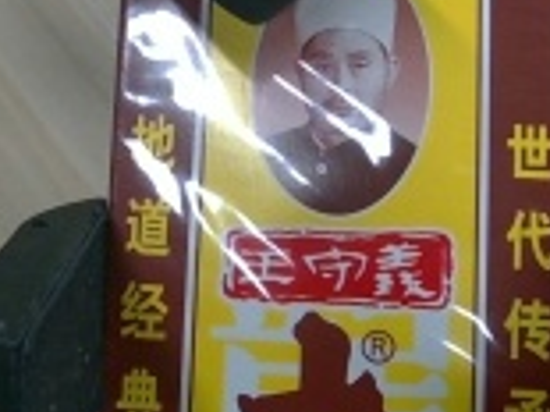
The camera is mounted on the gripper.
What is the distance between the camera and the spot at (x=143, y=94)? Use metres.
approx. 0.088 m
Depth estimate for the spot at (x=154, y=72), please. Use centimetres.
approx. 8.8 cm
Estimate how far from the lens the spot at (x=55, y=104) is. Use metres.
approx. 0.208 m
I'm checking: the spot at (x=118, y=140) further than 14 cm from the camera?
no
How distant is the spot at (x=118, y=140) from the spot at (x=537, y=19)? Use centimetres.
approx. 4.9 cm
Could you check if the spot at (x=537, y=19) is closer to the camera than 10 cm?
yes
